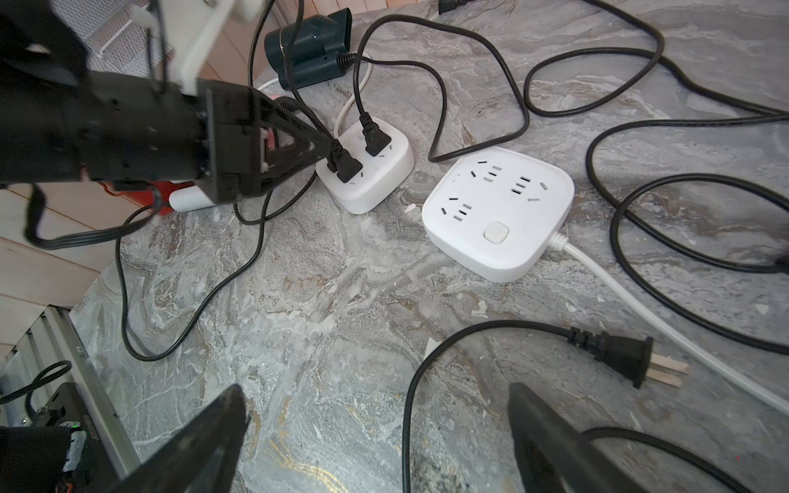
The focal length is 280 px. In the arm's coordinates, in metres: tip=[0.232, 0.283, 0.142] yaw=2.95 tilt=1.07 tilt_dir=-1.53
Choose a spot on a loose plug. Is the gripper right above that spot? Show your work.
Loose plug: at (619, 355)
Going straight down, the gripper lands at: (449, 415)
Error right in the picture ≈ 0.106 m
Error up in the picture ≈ 0.029 m
Picture right, in the arm's axes = (cos(yaw), sin(yaw)) = (cos(2.95), sin(2.95)) = (-0.982, 0.190)
Picture up, in the arm's axes = (-sin(yaw), cos(yaw)) = (-0.190, -0.982)
Move = error right × picture right + error up × picture up = 0.106 × (-0.982, 0.190) + 0.029 × (-0.190, -0.982) = (-0.110, -0.008) m
Goal = tip + move = (0.232, 0.283) + (-0.110, -0.008) = (0.122, 0.275) m
Distance to move = √((-0.110)² + (-0.008)²) = 0.110 m
Lined up (within 0.02 m)? 0.110 ≥ 0.02, so no
